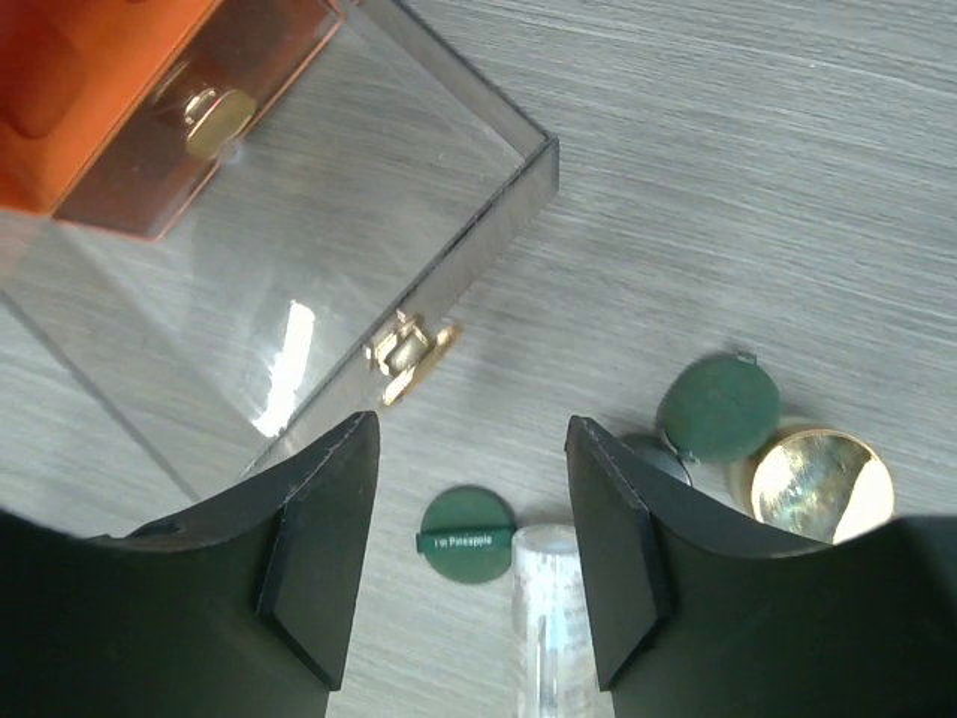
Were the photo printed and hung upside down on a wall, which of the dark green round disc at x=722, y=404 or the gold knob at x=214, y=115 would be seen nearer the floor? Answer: The gold knob.
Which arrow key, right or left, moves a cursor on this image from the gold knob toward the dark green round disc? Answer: Right.
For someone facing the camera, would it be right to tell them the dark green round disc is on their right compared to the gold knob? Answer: No.
